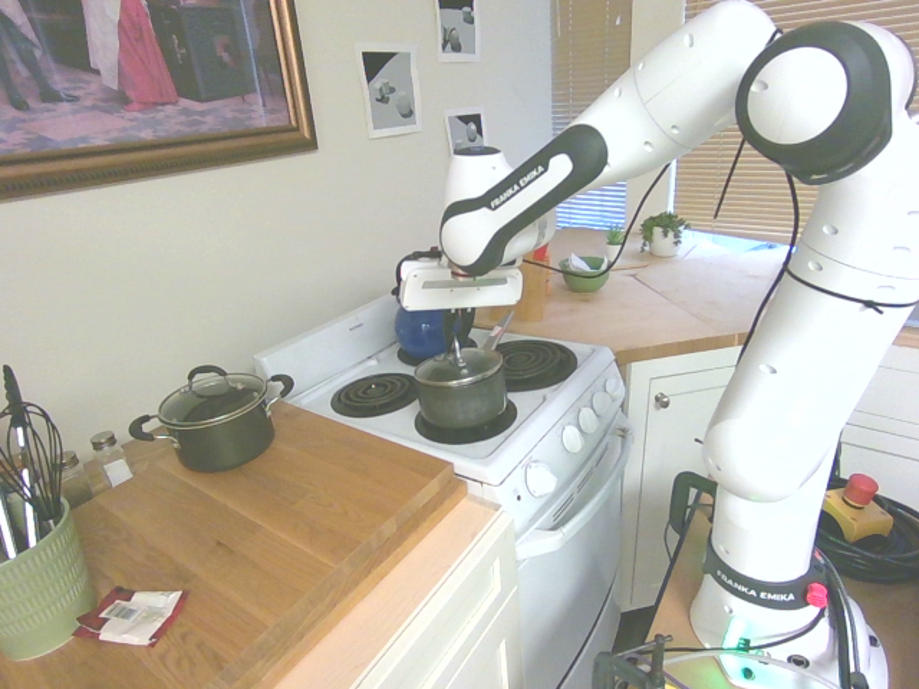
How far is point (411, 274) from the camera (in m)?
0.879
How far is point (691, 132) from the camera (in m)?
0.578
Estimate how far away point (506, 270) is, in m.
0.906
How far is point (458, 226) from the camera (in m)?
0.716
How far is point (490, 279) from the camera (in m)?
0.921
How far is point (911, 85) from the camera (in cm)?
48.1
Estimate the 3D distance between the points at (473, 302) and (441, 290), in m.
0.059
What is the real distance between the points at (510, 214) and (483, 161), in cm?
14.8
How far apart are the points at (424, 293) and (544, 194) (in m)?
0.311
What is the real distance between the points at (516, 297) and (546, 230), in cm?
18.5
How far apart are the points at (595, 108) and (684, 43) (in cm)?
10.3
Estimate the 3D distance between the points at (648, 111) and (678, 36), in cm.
6.9
